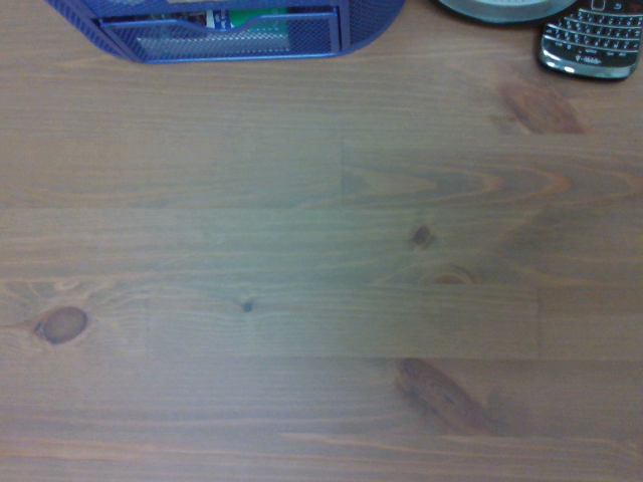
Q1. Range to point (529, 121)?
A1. about 387 millimetres

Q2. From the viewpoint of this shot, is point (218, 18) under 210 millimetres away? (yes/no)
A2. no

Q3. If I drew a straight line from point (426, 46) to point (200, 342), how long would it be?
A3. about 238 millimetres

